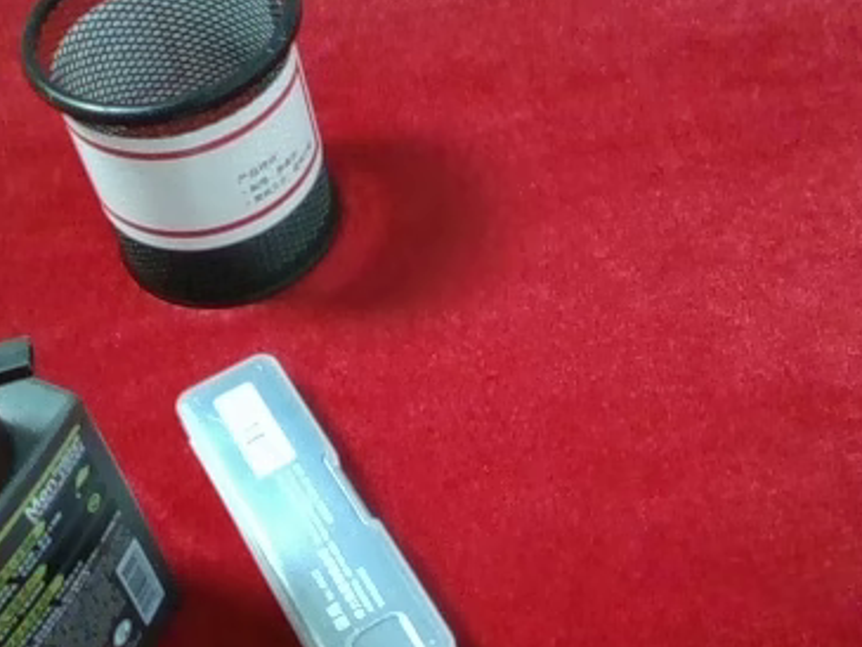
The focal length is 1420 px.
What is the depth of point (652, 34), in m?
0.560
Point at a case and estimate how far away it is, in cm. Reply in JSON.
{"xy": [315, 537], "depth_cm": 40.8}
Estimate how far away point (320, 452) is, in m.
0.427
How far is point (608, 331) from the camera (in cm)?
46.3
